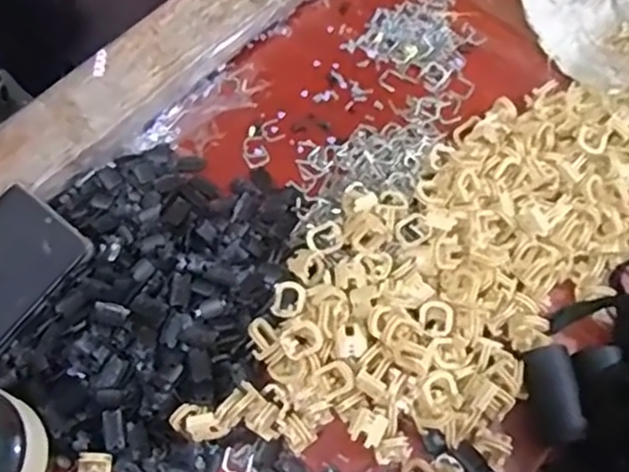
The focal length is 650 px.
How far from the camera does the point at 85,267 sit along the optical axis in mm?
447

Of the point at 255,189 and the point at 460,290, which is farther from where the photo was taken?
the point at 255,189

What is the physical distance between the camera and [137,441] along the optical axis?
0.409 metres

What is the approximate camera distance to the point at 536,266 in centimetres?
47.6

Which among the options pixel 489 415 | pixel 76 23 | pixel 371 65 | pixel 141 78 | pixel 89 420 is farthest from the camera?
pixel 76 23

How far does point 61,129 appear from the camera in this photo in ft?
1.549

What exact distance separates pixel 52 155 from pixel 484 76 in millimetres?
359

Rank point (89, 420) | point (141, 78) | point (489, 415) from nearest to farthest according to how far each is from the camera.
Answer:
point (89, 420)
point (489, 415)
point (141, 78)

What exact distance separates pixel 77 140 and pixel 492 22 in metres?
0.368

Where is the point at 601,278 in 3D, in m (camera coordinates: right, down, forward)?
(0.202, 0.031, 0.490)

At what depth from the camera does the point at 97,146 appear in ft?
1.559

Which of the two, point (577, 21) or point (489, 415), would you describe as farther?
point (577, 21)

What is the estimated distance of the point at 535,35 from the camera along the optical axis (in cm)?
57.7

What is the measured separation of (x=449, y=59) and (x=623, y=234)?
197 mm

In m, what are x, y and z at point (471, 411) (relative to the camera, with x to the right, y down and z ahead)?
(0.099, 0.112, 0.427)

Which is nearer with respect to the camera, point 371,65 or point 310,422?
point 310,422

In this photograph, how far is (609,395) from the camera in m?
0.437

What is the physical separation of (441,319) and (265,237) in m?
0.137

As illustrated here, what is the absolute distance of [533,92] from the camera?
0.554 m

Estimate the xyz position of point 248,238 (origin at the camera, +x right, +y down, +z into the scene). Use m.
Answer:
(-0.048, 0.002, 0.471)

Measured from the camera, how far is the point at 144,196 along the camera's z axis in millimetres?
474

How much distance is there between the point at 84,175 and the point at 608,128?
399 millimetres

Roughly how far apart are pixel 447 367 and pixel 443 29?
304 mm
